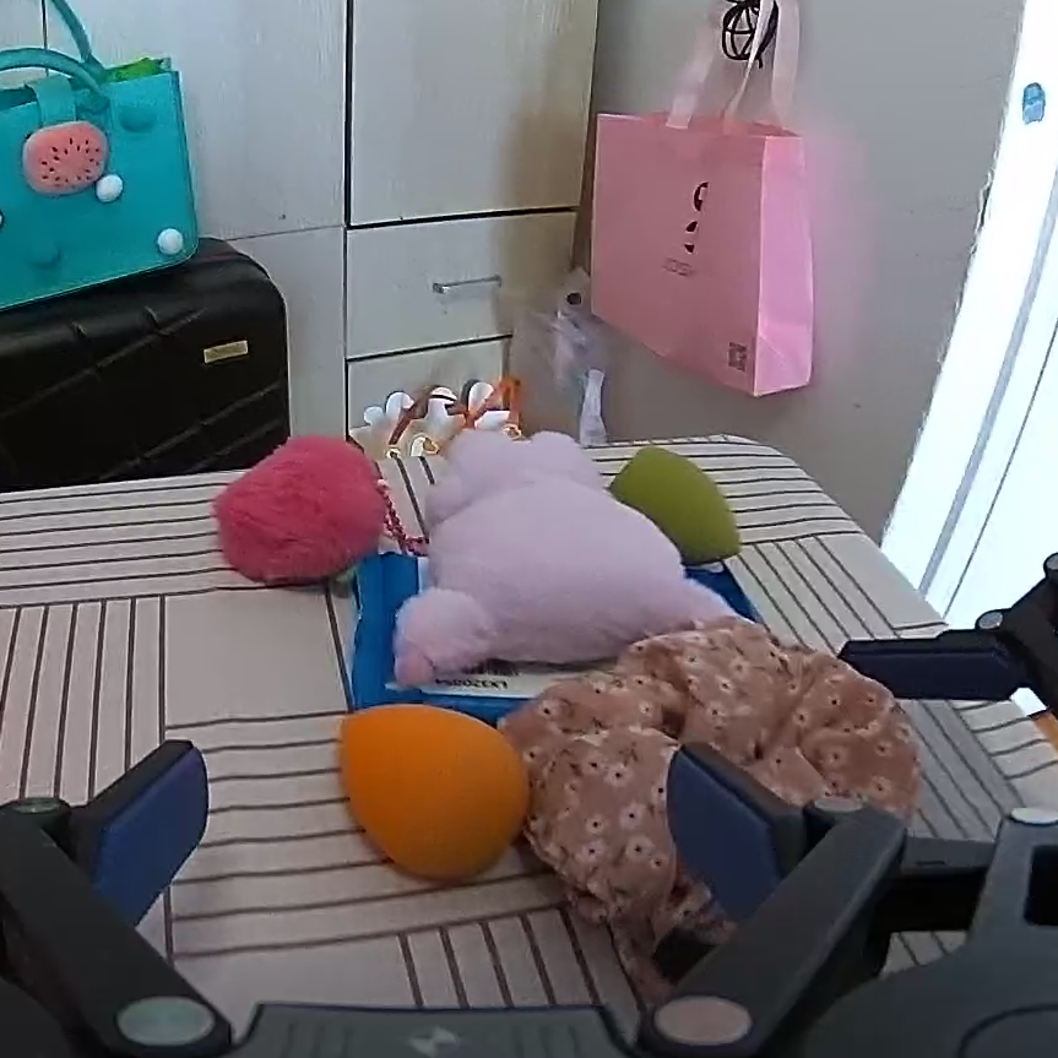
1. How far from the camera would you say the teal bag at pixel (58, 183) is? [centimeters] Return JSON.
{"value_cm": 73.6}
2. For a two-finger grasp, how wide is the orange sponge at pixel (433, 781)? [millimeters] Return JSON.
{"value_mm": 44}
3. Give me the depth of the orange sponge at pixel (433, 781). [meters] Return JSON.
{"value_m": 0.209}
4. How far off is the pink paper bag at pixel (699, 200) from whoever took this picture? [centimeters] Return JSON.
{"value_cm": 86.2}
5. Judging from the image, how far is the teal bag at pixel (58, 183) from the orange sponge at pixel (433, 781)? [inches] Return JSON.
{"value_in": 28.9}
